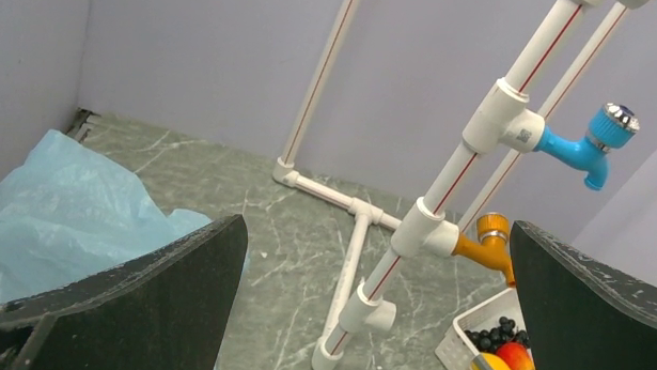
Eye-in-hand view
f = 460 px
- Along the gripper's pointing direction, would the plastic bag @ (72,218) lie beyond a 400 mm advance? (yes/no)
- no
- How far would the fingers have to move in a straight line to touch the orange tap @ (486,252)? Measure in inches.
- around 15.1 in
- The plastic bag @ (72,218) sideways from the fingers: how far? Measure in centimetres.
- 31.6 cm left
